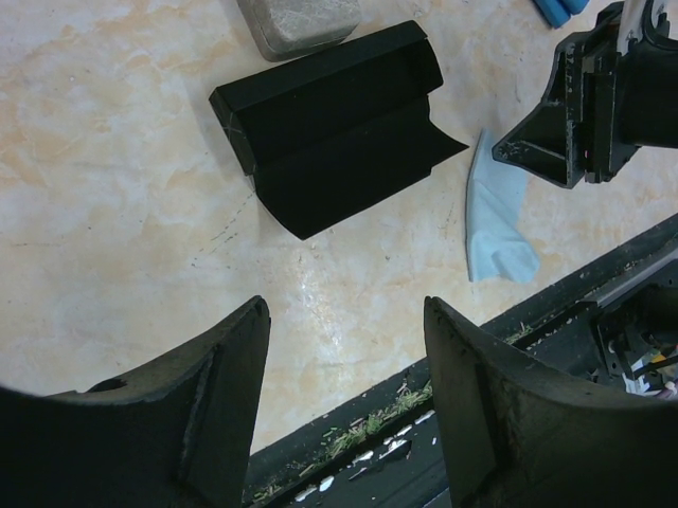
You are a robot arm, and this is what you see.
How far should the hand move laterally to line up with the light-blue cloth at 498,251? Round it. The horizontal offset in the image from the tool tip to the light-blue cloth at 498,251 is 13cm to the right.
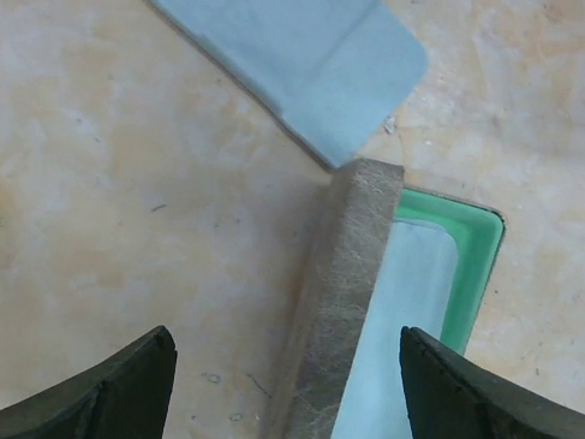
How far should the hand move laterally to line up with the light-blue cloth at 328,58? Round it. The horizontal offset in the image from the tool tip to the light-blue cloth at 328,58 is 2cm to the right.
